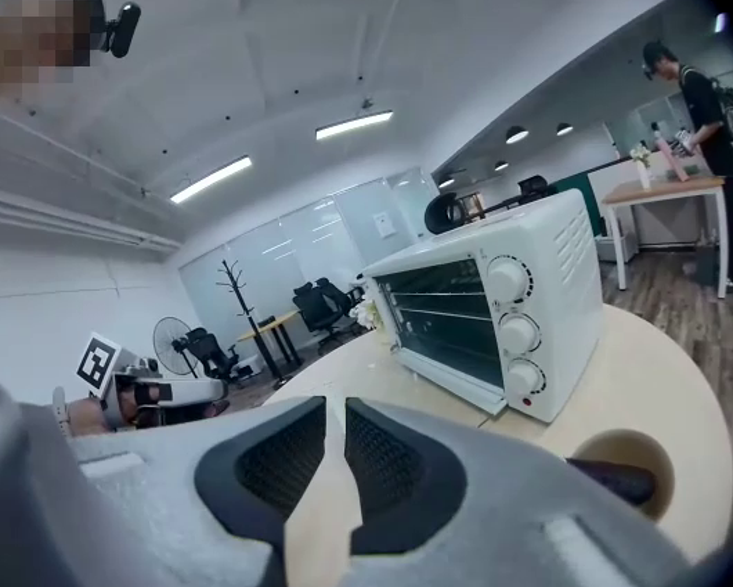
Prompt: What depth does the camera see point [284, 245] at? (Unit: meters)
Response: around 3.52 m

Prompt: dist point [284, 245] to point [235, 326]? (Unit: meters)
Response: around 1.73 m

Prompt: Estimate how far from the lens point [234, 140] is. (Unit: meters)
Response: around 2.43 m

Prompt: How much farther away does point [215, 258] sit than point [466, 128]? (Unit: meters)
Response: around 0.45 m

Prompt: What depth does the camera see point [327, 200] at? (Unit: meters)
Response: around 3.70 m

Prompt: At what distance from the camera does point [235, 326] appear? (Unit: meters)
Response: around 3.30 m

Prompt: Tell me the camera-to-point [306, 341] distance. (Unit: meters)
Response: around 3.45 m

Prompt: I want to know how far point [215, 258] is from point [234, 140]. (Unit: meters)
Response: around 2.08 m

